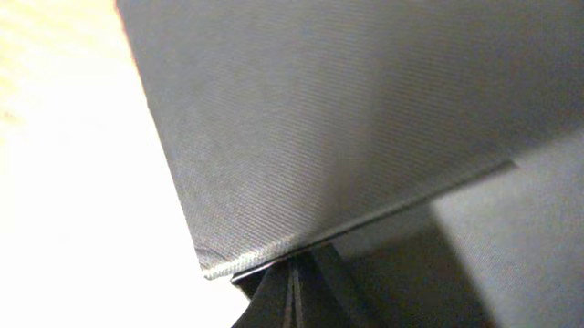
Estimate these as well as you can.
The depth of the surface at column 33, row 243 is 222 mm.
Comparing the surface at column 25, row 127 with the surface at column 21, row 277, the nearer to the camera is the surface at column 25, row 127.
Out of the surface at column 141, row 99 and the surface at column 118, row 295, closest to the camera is the surface at column 141, row 99.
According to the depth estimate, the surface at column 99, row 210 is 195 mm from the camera.
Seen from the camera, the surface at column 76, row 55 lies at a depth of 156 mm.
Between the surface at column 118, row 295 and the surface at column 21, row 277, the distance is 90 mm.
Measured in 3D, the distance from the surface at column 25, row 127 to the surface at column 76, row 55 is 66 mm.
